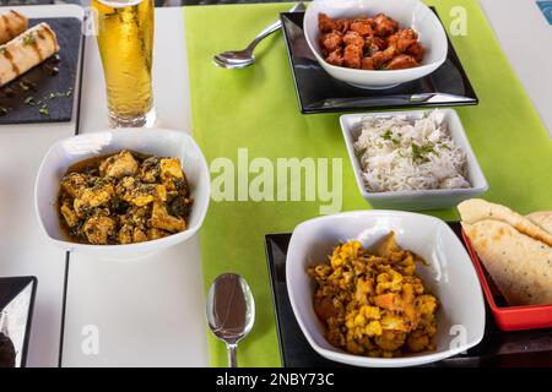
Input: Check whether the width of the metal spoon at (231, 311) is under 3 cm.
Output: Nope
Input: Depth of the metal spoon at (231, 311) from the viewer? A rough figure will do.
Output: Close to 88 cm.
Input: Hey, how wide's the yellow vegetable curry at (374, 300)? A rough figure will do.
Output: About 12 cm.
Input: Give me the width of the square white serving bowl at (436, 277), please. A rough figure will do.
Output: My estimate is 18 cm.
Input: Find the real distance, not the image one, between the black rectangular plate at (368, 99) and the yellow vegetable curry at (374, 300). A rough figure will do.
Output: Looks like 31 cm.
